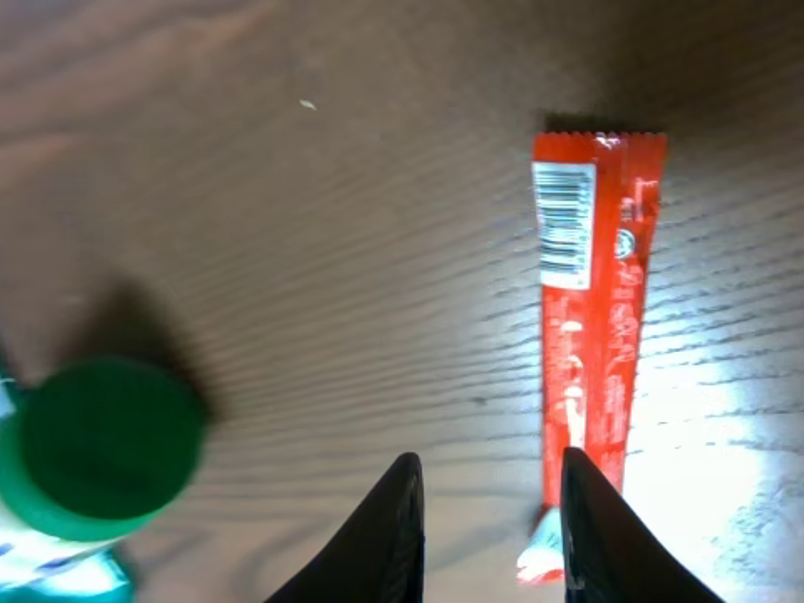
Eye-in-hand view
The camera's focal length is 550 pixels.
(1) Would you be wrong to say the red stick packet at column 597, row 170 is in neither the centre nor the right of the picture?
Solution: yes
(2) Suppose I mirror this picture across its vertical axis. Would the barcode then appear on the right or left?
Solution: left
(3) If the red stick packet at column 597, row 170 gets towed away from the middle of the image, which side goes first, left or right?
Solution: right
